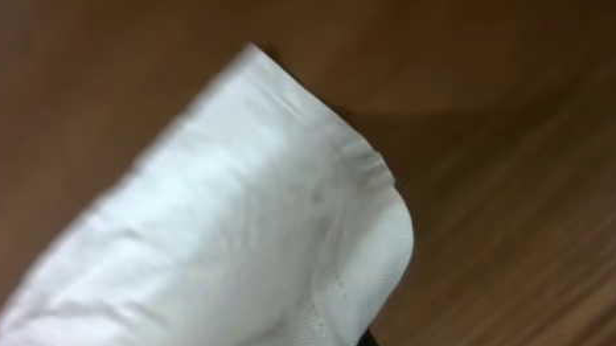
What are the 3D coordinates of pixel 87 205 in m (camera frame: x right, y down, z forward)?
(-0.237, 0.036, 0.483)

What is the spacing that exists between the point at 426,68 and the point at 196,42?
237 mm

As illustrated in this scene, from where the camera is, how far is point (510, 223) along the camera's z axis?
0.313 meters

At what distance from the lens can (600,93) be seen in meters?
0.298

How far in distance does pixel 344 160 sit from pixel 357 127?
1.21 inches

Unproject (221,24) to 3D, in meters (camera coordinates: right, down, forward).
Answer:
(-0.085, -0.149, 0.440)

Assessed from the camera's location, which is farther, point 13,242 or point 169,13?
point 13,242

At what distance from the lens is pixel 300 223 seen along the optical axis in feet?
1.264

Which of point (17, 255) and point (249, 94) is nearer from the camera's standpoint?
point (249, 94)

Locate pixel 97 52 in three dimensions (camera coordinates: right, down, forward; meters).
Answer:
(-0.236, -0.136, 0.503)

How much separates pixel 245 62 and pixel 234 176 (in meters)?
0.111

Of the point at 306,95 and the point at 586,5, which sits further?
the point at 306,95

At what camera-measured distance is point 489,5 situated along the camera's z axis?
337 mm

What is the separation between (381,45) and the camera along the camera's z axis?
370 millimetres

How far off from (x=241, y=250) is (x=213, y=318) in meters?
0.072

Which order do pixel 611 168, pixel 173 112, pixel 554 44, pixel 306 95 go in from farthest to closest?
pixel 173 112 → pixel 306 95 → pixel 554 44 → pixel 611 168

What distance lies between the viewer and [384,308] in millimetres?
343

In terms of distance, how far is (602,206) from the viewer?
0.950 feet

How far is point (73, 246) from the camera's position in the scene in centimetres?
48.6

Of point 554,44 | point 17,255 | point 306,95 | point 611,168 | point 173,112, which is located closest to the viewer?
point 611,168

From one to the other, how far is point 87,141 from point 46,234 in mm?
116

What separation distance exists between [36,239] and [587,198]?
55.7cm

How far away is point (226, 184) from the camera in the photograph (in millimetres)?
420
